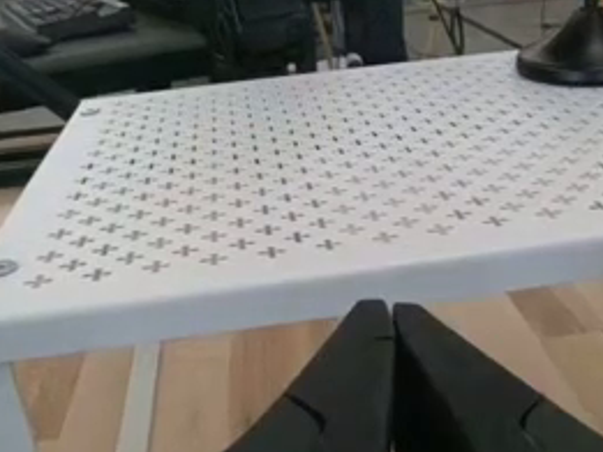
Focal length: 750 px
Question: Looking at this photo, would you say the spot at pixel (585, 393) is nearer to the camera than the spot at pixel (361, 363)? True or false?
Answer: False.

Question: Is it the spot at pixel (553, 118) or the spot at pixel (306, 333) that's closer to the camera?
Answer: The spot at pixel (553, 118).

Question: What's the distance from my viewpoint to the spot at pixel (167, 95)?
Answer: 389 millimetres.

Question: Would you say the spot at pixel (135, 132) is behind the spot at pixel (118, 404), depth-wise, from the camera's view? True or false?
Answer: False.

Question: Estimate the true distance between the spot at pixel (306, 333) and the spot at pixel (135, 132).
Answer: 177 millimetres.

